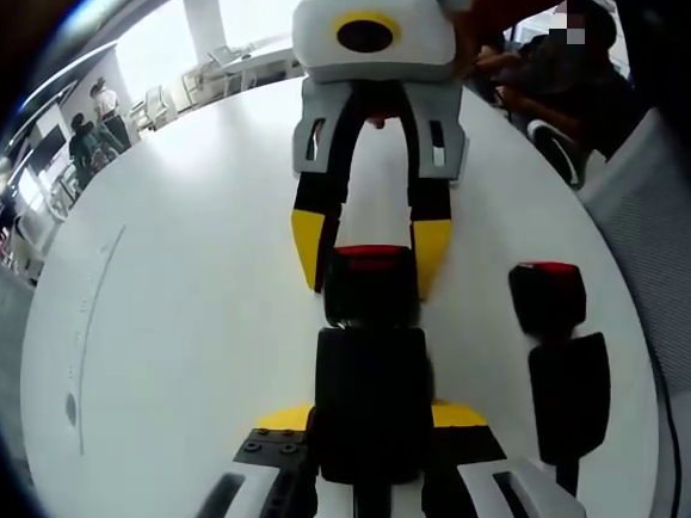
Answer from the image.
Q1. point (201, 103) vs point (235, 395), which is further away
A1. point (201, 103)

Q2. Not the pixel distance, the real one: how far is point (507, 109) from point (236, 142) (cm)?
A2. 78.2 centimeters

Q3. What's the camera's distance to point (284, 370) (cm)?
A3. 13.4 centimeters

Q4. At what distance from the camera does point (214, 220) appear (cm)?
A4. 21.4 centimeters

